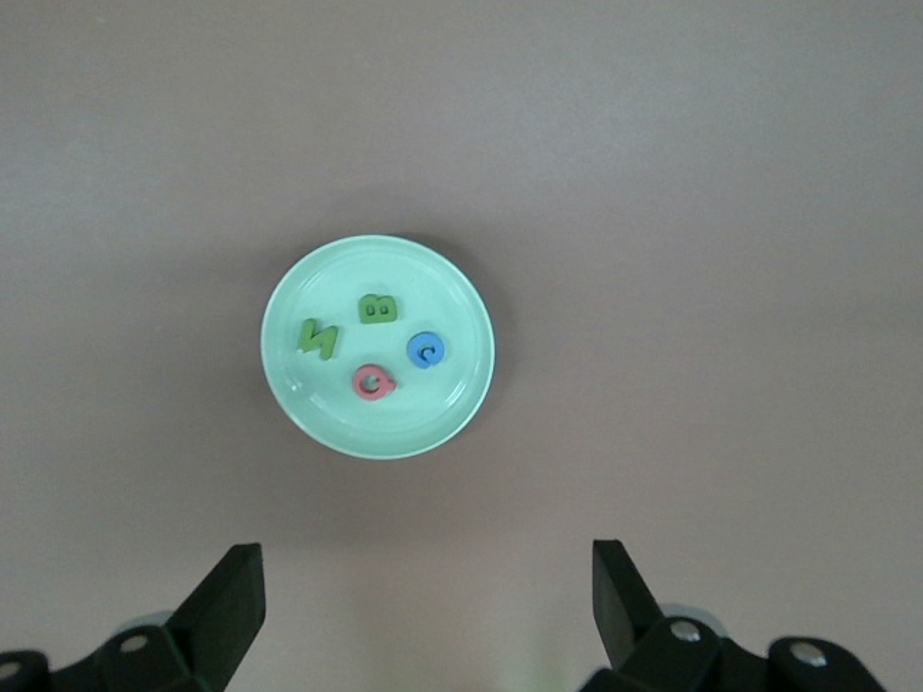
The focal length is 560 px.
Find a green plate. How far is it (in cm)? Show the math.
Location: (348, 310)
Endpoints: (261, 347), (493, 347)
Size in the image = 493 - 261 = 232 px
Real size ≈ 19.8 cm
Distance from the camera = focal length * real size / size in the image = 560 * 19.8 / 232 = 47.8 cm
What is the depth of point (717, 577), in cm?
56.3
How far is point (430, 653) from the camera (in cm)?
59.6
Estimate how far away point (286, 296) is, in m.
0.47
